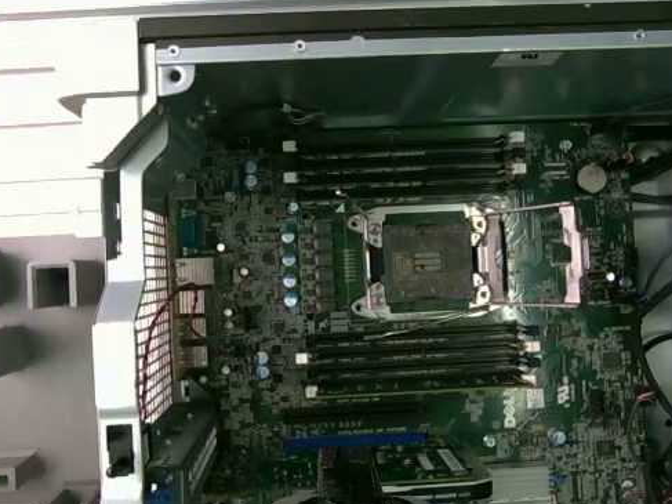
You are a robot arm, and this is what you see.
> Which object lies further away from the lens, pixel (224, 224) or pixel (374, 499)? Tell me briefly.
Pixel (224, 224) is farther.
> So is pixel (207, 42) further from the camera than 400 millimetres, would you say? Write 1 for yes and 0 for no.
0
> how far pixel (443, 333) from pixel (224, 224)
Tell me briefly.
About 162 millimetres apart.
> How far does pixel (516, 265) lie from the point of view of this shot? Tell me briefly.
Approximately 371 millimetres.
